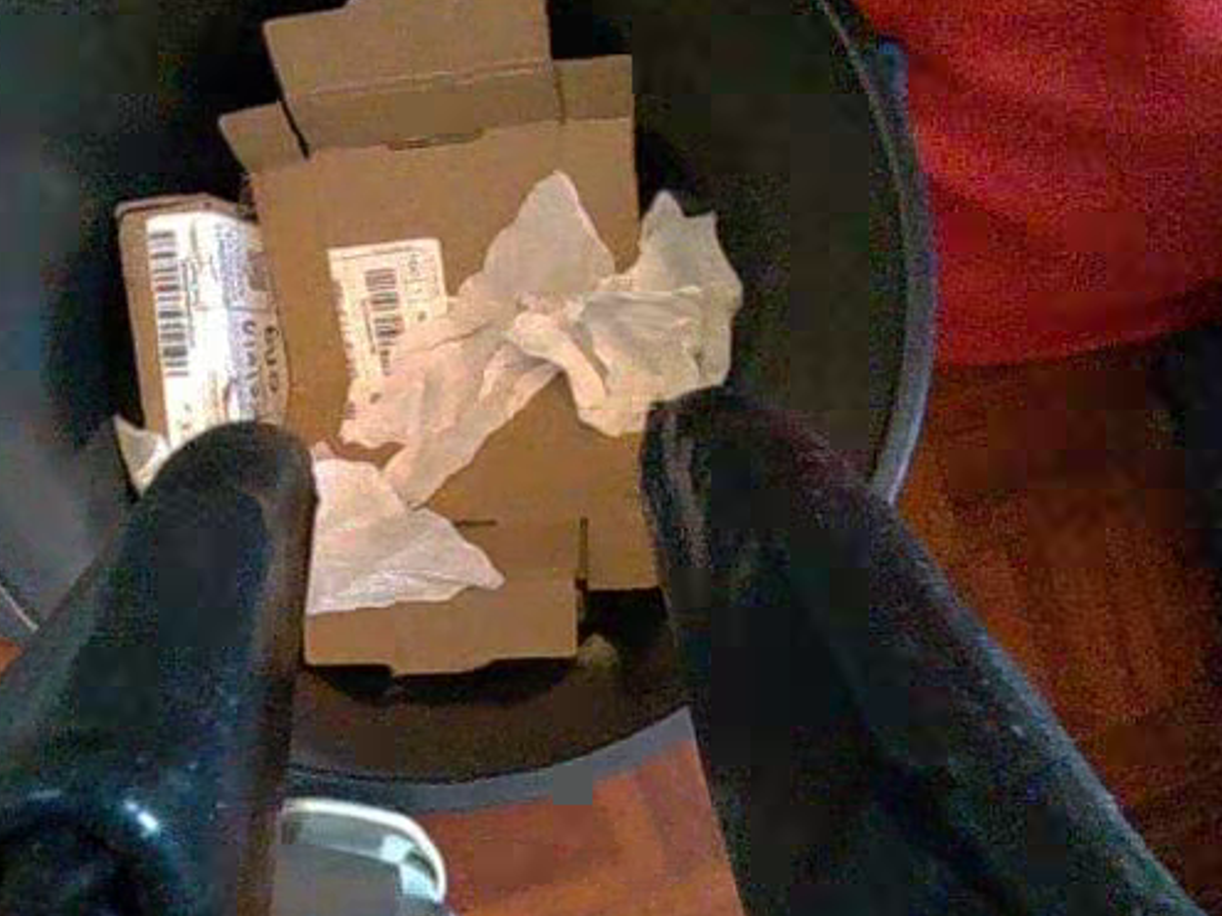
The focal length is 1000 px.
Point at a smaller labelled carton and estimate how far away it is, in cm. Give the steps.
Pixel: (206, 317)
Endpoints: (132, 326), (276, 305)
Apparent size = √((276 − 132)² + (326 − 305)²) = 146 px
True size ≈ 5.6 cm
Distance from the camera = focal length × true size ÷ apparent size = 1000 × 5.6 ÷ 146 = 38.4 cm
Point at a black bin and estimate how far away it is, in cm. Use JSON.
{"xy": [845, 159], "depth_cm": 30.5}
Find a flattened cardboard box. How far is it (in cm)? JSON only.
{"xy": [428, 211], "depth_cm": 38.7}
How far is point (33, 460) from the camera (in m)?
0.325
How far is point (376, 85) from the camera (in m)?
0.374
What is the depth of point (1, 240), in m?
0.313
